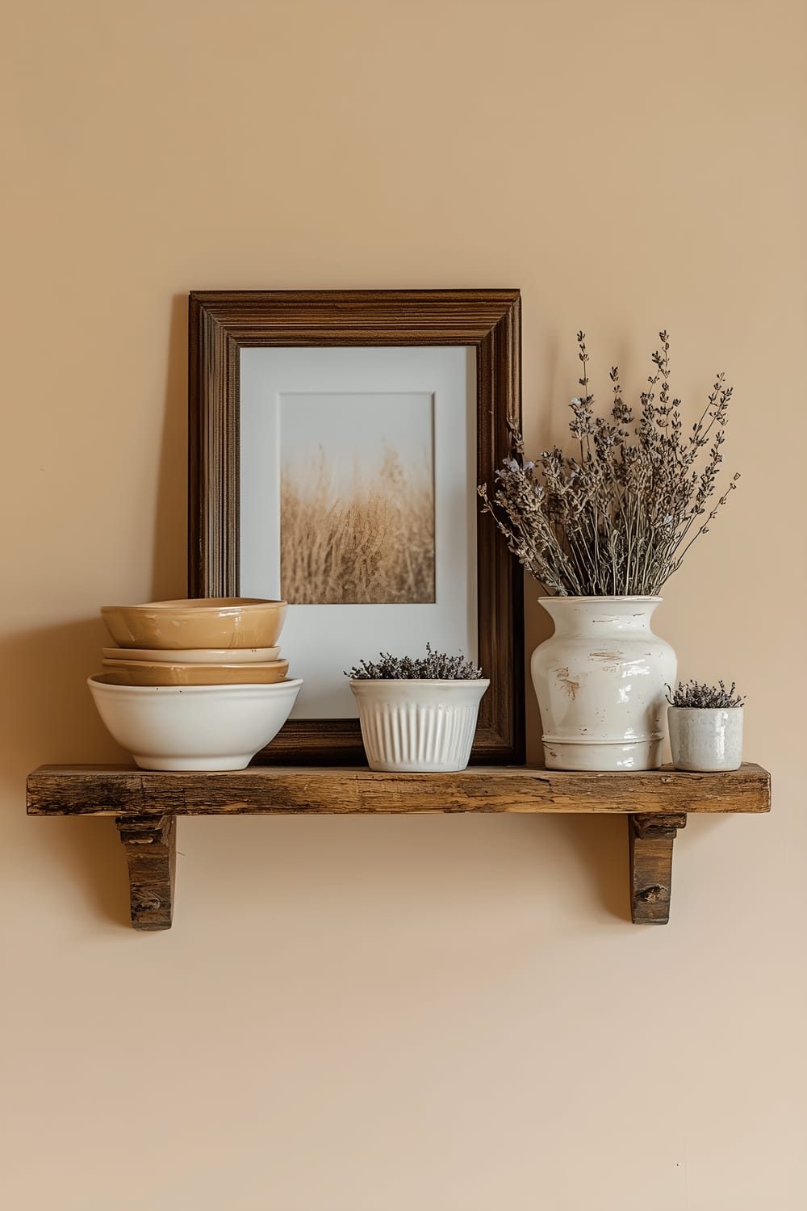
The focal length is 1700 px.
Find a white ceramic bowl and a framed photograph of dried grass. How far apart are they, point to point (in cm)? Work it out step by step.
White ceramic bowl: pixel (194, 721), depth ~ 148.1 cm
Framed photograph of dried grass: pixel (360, 489), depth ~ 164.0 cm
Difference across the image ~ 25.5 cm
Depth difference = 164.0 - 148.1 = 15.9 cm
Total distance = sqrt(difference across the image**2 + depth difference**2) = sqrt(25.5**2 + 15.9**2) = 30.1 cm
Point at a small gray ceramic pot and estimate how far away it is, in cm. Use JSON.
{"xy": [705, 738], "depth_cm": 149.6}
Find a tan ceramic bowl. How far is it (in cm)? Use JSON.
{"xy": [195, 672], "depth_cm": 148.8}
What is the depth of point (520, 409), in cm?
163.9
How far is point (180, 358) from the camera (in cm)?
165.2
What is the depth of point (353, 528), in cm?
163.9
